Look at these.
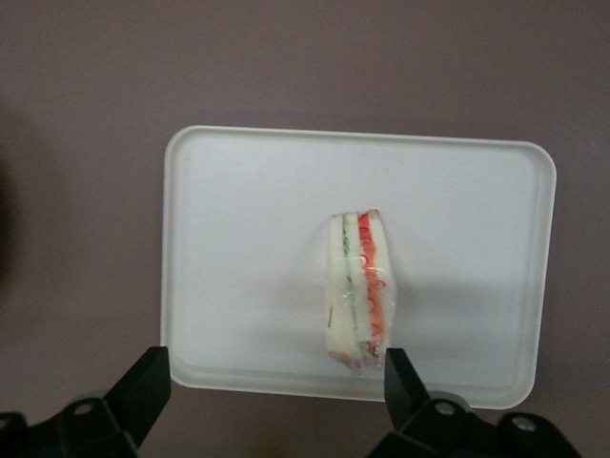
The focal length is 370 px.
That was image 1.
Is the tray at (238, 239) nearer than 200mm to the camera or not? no
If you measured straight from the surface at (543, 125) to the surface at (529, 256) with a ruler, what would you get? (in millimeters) 126mm
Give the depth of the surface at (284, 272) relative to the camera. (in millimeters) 371mm
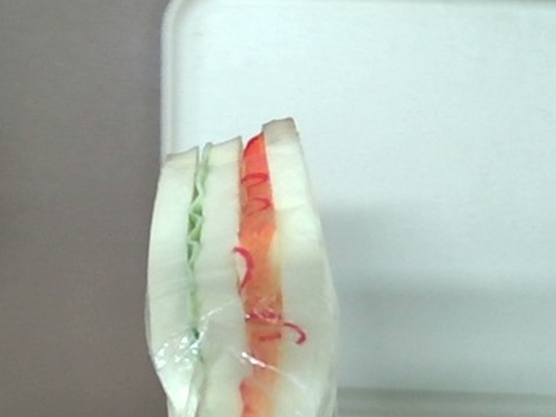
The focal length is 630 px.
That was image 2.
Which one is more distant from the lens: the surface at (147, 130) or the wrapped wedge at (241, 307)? the surface at (147, 130)
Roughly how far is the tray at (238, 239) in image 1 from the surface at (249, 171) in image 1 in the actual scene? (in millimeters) 68mm
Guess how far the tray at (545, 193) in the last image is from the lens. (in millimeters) 381mm
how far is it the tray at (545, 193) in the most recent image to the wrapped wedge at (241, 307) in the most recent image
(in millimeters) 297mm
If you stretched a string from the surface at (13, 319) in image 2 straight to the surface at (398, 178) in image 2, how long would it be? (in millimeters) 259mm
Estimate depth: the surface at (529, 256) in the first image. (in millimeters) 360mm
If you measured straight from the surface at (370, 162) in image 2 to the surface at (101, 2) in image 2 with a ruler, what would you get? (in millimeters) 185mm
